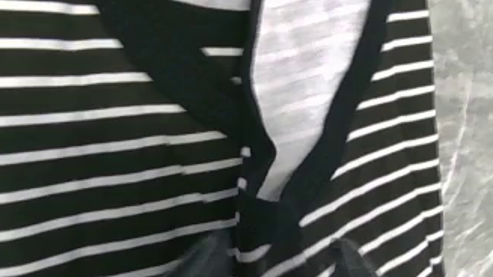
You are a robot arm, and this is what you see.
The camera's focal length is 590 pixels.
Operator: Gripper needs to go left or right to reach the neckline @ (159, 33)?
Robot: left
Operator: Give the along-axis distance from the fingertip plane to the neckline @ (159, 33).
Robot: 65 millimetres
